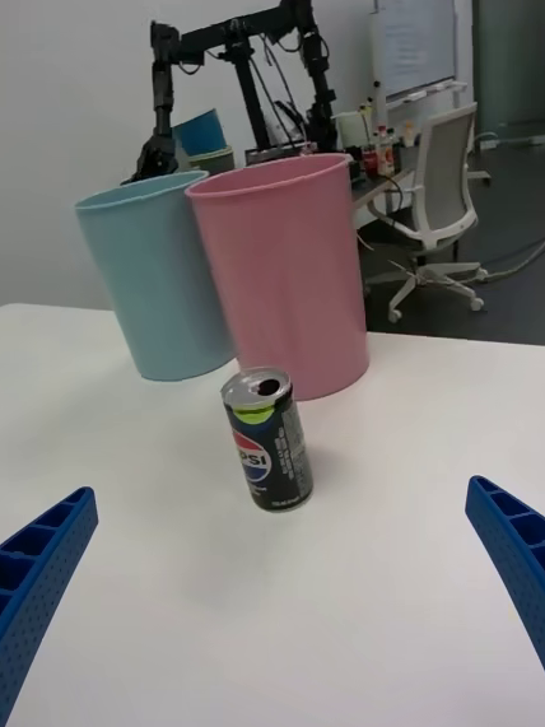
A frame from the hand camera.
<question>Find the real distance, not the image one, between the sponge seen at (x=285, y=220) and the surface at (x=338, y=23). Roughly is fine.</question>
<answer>I can't answer that: there isn't a sponge in the photo.</answer>
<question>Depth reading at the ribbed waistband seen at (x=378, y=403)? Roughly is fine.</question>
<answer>I can't tell, because I don't see any ribbed waistband.</answer>
